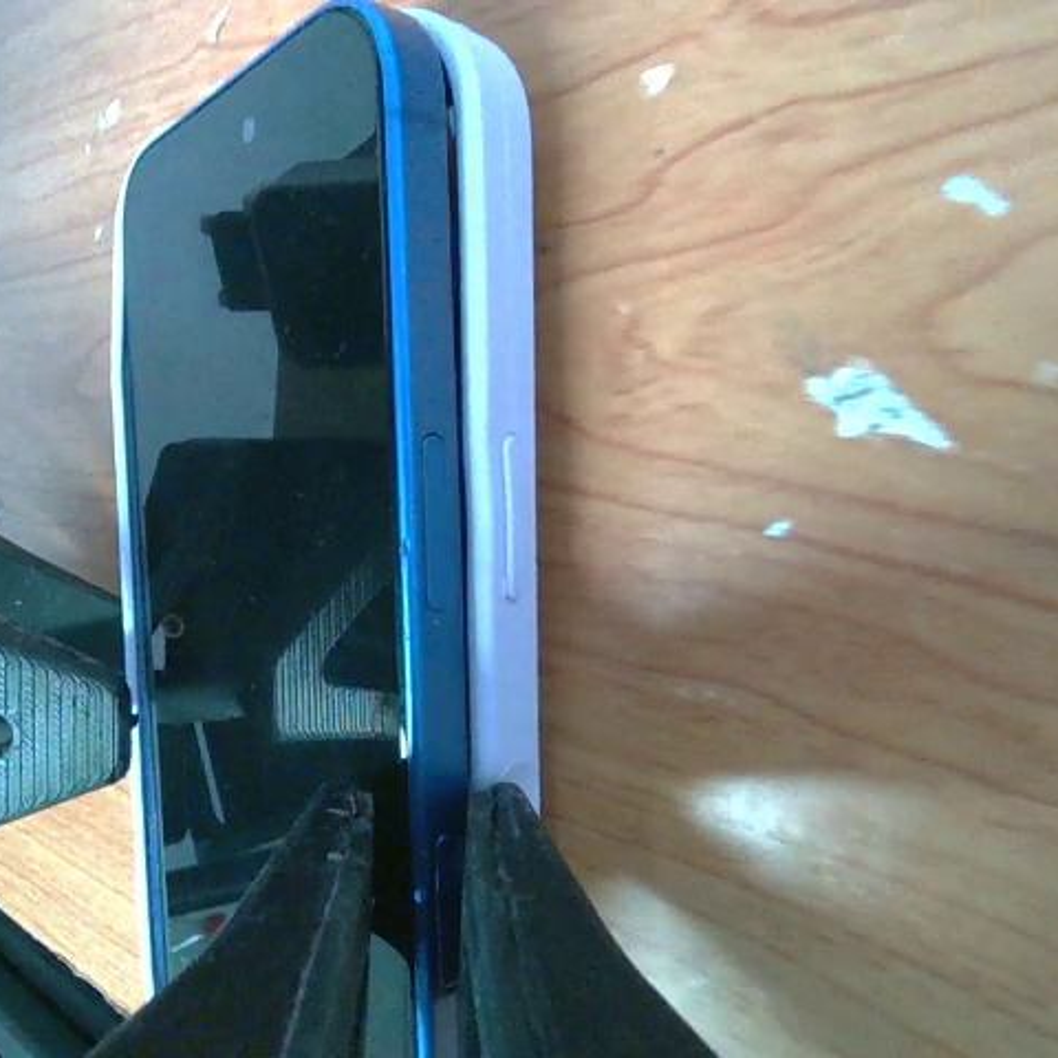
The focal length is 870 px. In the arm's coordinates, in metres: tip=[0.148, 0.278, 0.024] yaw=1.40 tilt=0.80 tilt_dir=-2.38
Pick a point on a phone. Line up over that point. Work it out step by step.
Phone: at (285, 342)
Going straight down, the gripper lands at: (422, 818)
Offset right in the picture ≈ -0.021 m
Offset up in the picture ≈ 0.054 m
Picture right, in the arm's axes = (cos(yaw), sin(yaw)) = (cos(1.40), sin(1.40)) = (0.170, 0.985)
Picture up, in the arm's axes = (-sin(yaw), cos(yaw)) = (-0.985, 0.170)
Move = offset right * picture right + offset up * picture up = -0.021 * (0.170, 0.985) + 0.054 * (-0.985, 0.170) = (-0.057, -0.012) m
Target = tip + move = (0.148, 0.278) + (-0.057, -0.012) = (0.091, 0.266) m
Distance to move = sqrt((-0.057)^2 + (-0.012)^2) = 0.058 m
Lined up already (within 0.02 m)? 0.058 >= 0.02, so no
